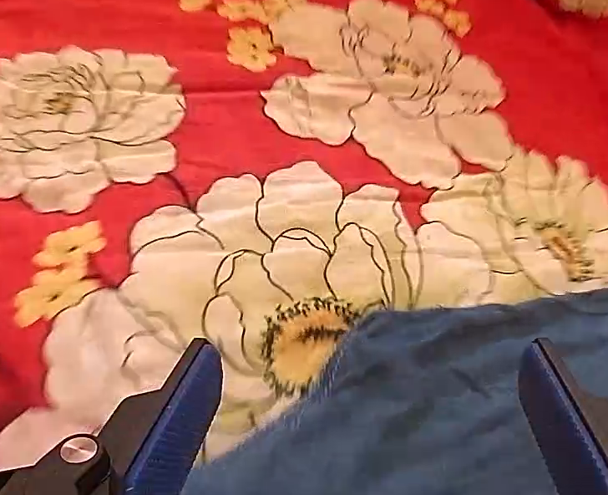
Who is nearer to the camera, the spot at pixel (367, 431) or the spot at pixel (66, 483)?
a) the spot at pixel (367, 431) b) the spot at pixel (66, 483)
=> b
Could you estimate how far the spot at pixel (68, 416) is from the camera?
a) 3.1 in b) 6.2 in
=> b
depth check: the spot at pixel (58, 477) vs the spot at pixel (143, 386), which is farther
a) the spot at pixel (58, 477) b) the spot at pixel (143, 386)
=> b
Let me know the depth of the spot at pixel (568, 458).
a) 0.9 in b) 3.1 in c) 1.7 in
=> b
Let me know the depth of the spot at pixel (164, 89).
a) 18.8 in b) 9.9 in
=> b
